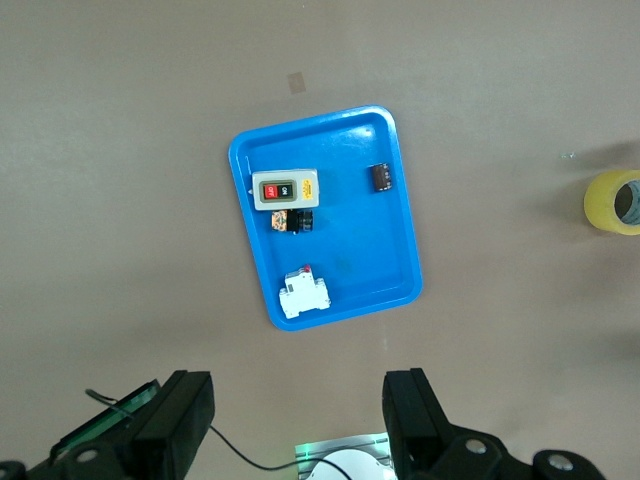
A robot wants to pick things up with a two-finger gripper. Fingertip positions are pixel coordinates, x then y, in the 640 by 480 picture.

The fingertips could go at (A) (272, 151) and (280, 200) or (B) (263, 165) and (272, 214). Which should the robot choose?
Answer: B

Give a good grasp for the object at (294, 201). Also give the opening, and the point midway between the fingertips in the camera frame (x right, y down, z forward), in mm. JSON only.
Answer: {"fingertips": [[284, 164], [288, 213]], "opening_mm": 78, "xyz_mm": [-58, -88, 614]}

